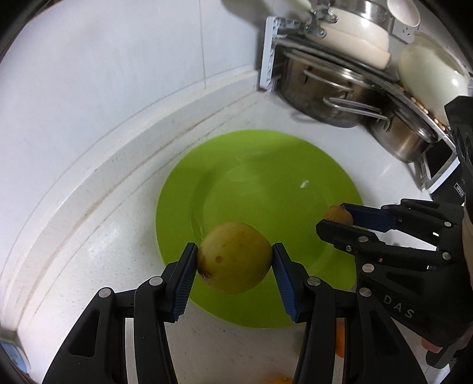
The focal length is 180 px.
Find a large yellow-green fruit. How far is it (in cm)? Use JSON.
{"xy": [233, 257], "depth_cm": 9.7}
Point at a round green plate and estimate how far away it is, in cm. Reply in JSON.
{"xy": [266, 183], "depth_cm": 20.2}
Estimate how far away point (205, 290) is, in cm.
13.2
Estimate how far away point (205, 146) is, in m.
0.209
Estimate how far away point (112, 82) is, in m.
0.131
